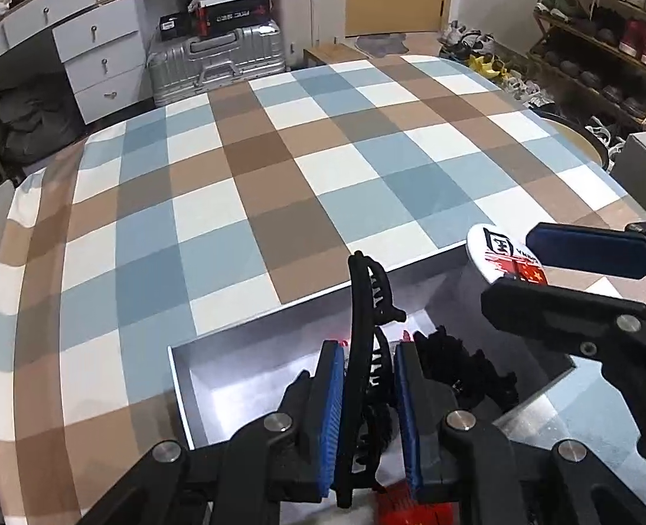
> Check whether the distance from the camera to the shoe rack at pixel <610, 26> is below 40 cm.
no
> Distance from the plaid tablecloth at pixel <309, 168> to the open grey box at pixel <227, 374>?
21.3 cm
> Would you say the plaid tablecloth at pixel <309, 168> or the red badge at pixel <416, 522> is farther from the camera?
the plaid tablecloth
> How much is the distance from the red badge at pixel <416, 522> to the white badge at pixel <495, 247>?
14.7 cm
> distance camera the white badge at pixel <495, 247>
12.0 cm
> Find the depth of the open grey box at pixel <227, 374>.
20.3 cm
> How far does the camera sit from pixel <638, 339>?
6.1 cm
